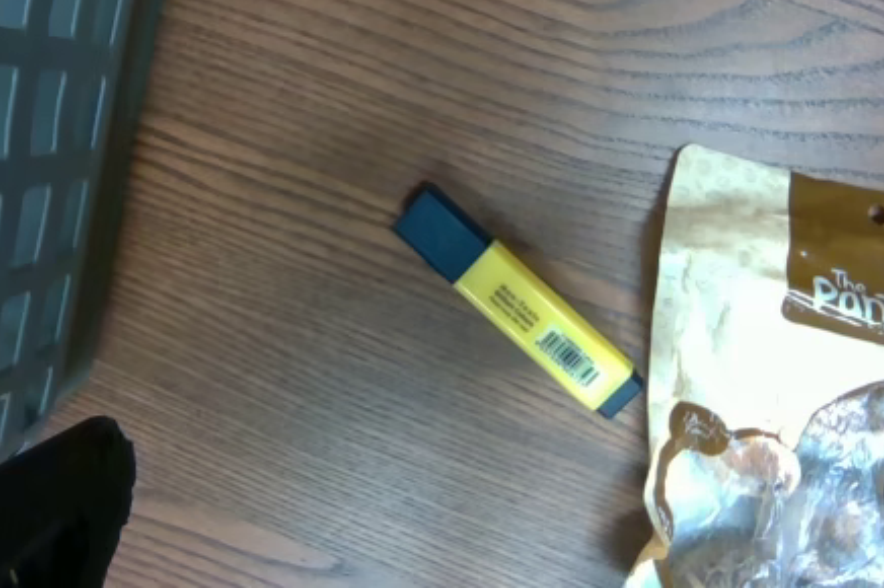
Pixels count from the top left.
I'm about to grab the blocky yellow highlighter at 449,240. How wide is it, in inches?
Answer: Somewhere near 1.0 in.
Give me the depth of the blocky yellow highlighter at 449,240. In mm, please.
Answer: 251 mm, roughly.
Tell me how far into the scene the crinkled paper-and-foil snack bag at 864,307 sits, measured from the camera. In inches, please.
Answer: It's 8.8 in away.
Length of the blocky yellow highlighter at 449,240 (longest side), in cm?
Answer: My estimate is 11.4 cm.
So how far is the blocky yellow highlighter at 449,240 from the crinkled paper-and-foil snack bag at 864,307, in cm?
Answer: I'd say 14.8 cm.
